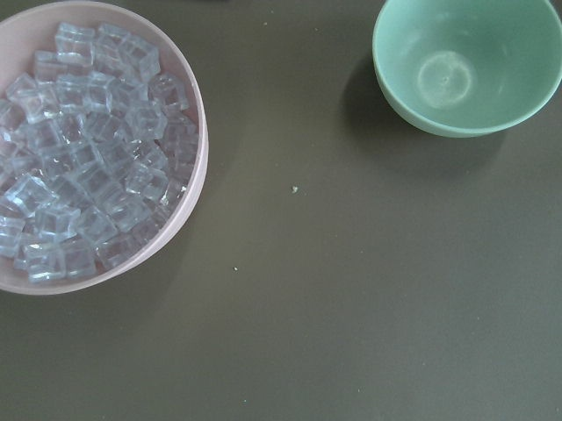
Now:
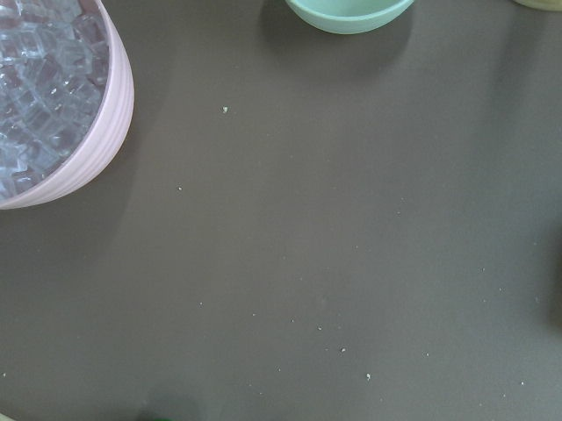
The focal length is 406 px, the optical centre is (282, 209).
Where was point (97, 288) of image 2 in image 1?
[130, 365]
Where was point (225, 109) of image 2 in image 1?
[295, 188]
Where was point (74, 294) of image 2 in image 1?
[104, 367]
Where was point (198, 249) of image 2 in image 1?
[248, 339]
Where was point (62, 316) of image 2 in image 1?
[88, 390]
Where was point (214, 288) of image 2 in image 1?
[261, 385]
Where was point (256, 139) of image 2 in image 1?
[325, 227]
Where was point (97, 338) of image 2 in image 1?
out of view
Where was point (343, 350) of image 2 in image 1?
out of view
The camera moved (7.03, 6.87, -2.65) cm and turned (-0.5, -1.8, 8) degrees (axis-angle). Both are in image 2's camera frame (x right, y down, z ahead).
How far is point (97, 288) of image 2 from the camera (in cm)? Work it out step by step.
In image 1: (130, 365)
Lens distortion: small
Without the rotation = (130, 365) rotated by (0.5, 1.8, -8) degrees = (167, 378)
Parallax in y = 378 - 288 = 90 px
Pixels from centre = 378 - 209 = 169 px
Depth = (focal length * move down - pixels from centre * move ahead) / parallax = (406 * 6.87 - 169 * (-2.65)) / 90 = (2789.22 - (-447.85)) / 90 = 3237.07 / 90 = 36.0 cm
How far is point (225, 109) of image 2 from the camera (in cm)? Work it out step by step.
In image 1: (295, 188)
Lens distortion: small
Without the rotation = (295, 188) rotated by (0.5, 1.8, -8) degrees = (304, 182)
Parallax in x = 304 - 225 = 79 px
Pixels from centre = 304 - 282 = 22 px
Depth = (focal length * move right - pixels from centre * move ahead) / parallax = (406 * 7.03 - 22 * (-2.65)) / 79 = (2854.18 - (-58.3)) / 79 = 2912.48 / 79 = 36.9 cm
